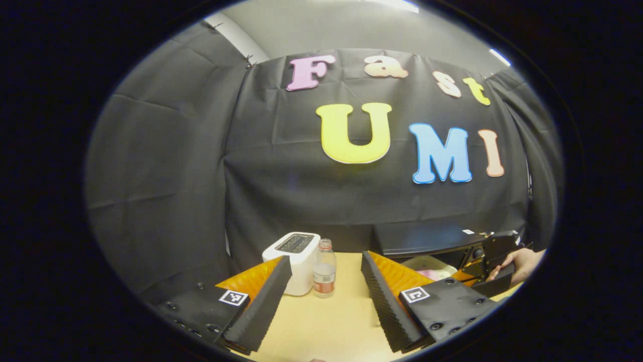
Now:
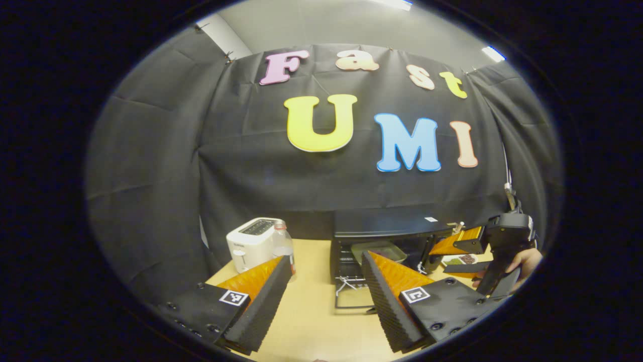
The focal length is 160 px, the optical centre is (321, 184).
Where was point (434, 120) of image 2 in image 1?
[464, 130]
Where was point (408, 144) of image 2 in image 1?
[442, 154]
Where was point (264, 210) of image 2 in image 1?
[296, 223]
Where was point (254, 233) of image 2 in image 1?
[291, 249]
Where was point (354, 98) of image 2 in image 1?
[389, 107]
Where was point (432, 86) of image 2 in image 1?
[458, 94]
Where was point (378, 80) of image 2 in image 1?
[409, 87]
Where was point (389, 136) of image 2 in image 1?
[423, 146]
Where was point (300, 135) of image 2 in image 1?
[335, 145]
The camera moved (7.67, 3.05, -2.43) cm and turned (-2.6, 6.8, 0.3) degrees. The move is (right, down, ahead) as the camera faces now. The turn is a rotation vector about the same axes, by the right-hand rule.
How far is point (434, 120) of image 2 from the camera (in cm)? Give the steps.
In image 1: (464, 130)
Lens distortion: too large to triangulate
Depth by eye ≈ 67.1 cm
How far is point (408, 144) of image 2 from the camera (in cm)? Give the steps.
In image 1: (442, 154)
Lens distortion: too large to triangulate
Depth by eye ≈ 68.9 cm
